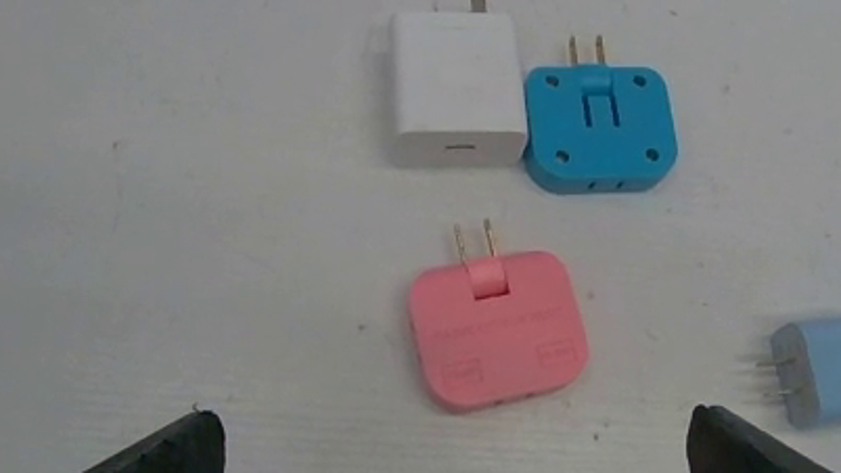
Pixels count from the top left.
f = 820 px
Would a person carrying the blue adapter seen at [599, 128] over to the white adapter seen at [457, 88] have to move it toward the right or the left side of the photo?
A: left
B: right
A
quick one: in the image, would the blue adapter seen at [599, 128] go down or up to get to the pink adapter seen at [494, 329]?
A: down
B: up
A
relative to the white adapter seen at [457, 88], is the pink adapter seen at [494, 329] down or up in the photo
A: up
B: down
B
